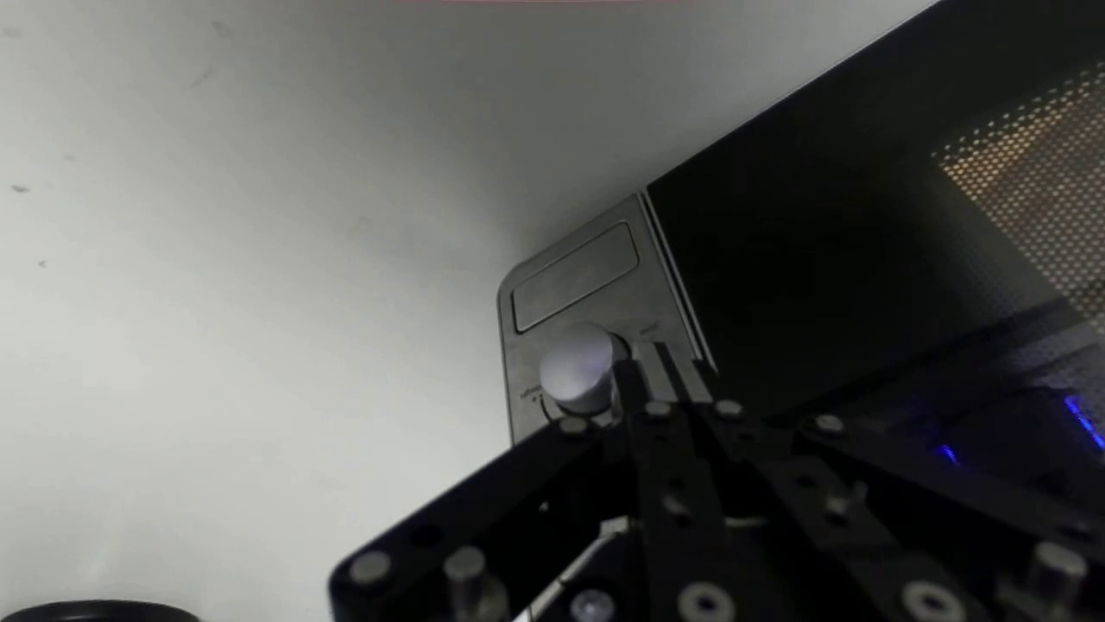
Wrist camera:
how long is the flat rectangular button at (577, 277)
Round it.
=> About 6 cm, I think.
What's the 3D distance the round silver knob at (577, 368) to the flat rectangular button at (577, 277)? Round it.
=> Around 5 cm.
Which is nearer to us in this shot, the round silver knob at (577, 368) or the flat rectangular button at (577, 277)?
=> That's the round silver knob.
